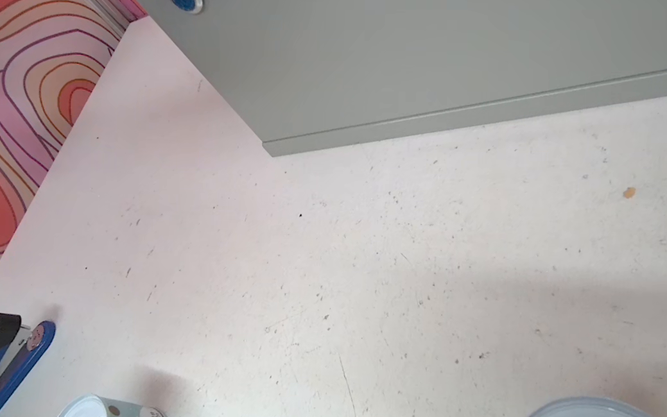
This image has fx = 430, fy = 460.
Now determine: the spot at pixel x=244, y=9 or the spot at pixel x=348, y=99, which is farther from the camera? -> The spot at pixel x=348, y=99.
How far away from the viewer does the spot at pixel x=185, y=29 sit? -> 0.331 m.
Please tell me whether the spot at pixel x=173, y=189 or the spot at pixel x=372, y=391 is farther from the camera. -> The spot at pixel x=173, y=189.
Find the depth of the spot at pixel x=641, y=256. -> 0.258 m.
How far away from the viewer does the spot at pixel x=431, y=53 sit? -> 0.307 m.
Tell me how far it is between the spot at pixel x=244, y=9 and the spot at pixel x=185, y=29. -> 0.057 m.
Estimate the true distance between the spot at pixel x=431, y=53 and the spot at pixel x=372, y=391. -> 0.222 m.
